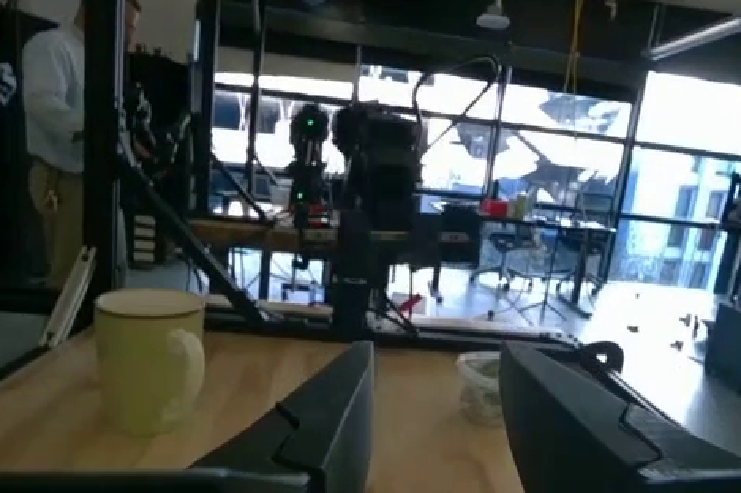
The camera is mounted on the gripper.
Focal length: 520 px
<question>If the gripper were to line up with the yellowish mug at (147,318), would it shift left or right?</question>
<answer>left</answer>
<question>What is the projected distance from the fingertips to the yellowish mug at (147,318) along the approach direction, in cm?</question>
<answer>around 30cm</answer>
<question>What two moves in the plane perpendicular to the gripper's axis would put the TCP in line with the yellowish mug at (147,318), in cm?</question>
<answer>left: 23cm, down: 13cm</answer>
